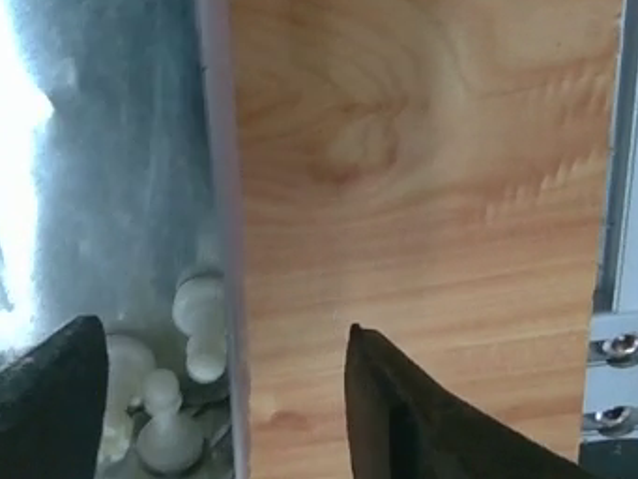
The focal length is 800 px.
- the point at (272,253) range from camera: 18.6 cm
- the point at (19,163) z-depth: 16.7 cm
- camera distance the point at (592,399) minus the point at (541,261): 5.4 cm
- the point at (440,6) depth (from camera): 15.6 cm
